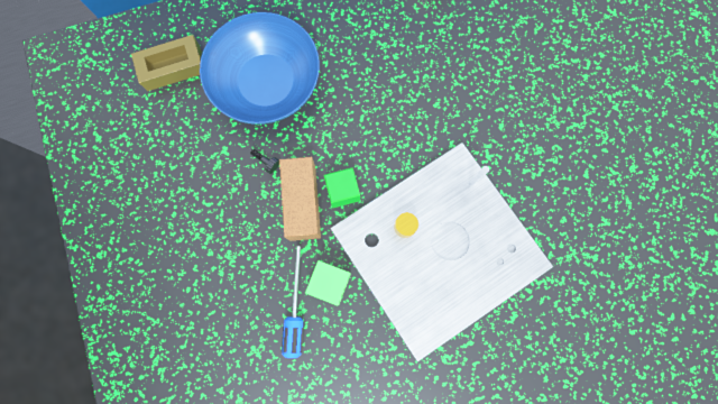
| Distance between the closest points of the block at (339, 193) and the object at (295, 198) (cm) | 1.1 cm |
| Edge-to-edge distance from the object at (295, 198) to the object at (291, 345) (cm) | 0.8 cm |
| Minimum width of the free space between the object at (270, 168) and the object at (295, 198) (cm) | 0.8 cm |
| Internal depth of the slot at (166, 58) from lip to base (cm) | 1.7 cm |
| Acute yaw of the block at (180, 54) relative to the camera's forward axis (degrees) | 73 degrees |
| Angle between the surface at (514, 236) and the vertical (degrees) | 90 degrees |
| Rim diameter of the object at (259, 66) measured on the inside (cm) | 13.1 cm |
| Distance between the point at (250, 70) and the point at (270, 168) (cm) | 13.0 cm |
